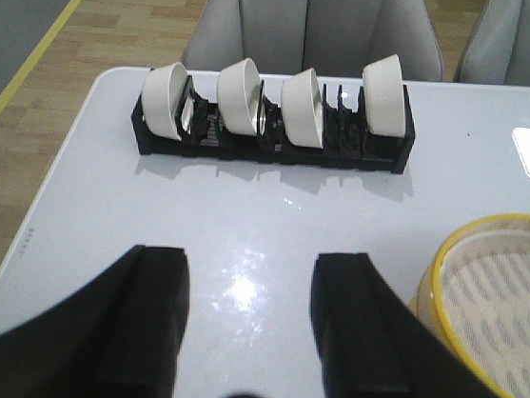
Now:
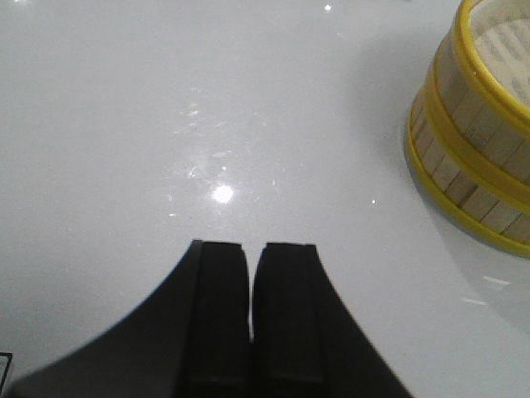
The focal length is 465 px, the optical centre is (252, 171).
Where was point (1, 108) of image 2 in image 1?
hidden
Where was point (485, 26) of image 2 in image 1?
[460, 264]
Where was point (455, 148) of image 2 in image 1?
hidden
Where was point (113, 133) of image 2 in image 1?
hidden
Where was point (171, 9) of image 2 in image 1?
[198, 212]
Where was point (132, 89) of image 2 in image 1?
hidden
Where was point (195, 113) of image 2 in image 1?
[216, 322]
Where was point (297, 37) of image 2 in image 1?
[304, 240]
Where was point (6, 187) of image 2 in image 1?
out of view
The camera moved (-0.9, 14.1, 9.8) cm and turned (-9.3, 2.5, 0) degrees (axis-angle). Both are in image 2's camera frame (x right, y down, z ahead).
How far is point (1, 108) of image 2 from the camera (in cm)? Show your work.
In image 1: hidden, so can't triangulate
Estimated depth ≈ 44.8 cm
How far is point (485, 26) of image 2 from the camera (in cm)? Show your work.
In image 1: (460, 264)
Lens distortion: small
Without the rotation = (460, 264) rotated by (9.3, -2.5, 0) degrees = (432, 186)
Disparity in y = 186 − 26 = 160 px
Pixels from centre = 186 − 171 = 15 px
Depth = (focal length × move down − pixels from centre × move ahead) / disparity = (465 × 14.1 − 15 × 9.8) / 160 = (6556.5 − 147) / 160 = 6409.5 / 160 = 40.1 cm
